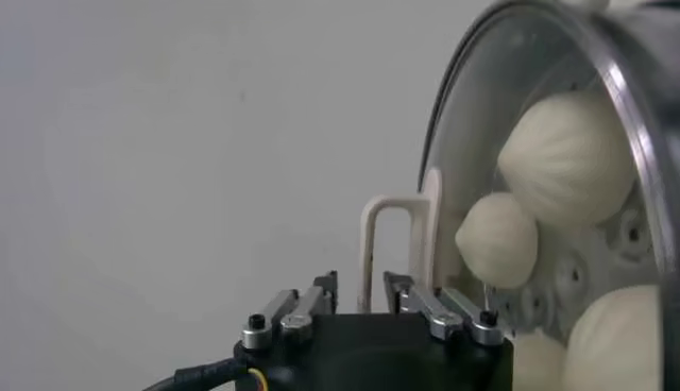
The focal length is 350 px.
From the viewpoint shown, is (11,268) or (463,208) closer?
(463,208)

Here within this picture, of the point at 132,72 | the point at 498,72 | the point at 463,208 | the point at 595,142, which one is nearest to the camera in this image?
the point at 595,142

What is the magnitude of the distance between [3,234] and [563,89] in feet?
2.345

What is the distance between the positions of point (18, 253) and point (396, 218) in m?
0.568

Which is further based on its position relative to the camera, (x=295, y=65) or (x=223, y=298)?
(x=223, y=298)

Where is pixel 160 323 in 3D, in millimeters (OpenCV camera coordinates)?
(-285, 195, 542)

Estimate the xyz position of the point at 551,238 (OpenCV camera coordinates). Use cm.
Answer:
(14.2, 2.7, 23.6)

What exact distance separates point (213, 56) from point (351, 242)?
0.334 m

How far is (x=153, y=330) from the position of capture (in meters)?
0.543

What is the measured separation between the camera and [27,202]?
1.657 feet

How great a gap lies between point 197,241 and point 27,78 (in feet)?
1.057

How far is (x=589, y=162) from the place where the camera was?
173 mm

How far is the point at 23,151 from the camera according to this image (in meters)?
0.495

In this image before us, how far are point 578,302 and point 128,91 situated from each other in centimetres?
56.8

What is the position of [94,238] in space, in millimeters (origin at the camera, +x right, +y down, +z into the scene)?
(-373, 59, 517)

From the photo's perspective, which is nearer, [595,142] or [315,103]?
[595,142]

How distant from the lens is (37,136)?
0.493m

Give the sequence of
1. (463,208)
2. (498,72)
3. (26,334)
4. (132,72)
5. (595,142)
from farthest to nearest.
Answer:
1. (26,334)
2. (132,72)
3. (463,208)
4. (498,72)
5. (595,142)

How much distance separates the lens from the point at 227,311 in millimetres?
547

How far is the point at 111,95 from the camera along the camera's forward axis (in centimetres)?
48.8

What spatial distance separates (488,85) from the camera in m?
0.258

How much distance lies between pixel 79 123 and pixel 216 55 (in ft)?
0.719

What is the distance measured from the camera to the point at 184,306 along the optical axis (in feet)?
1.768
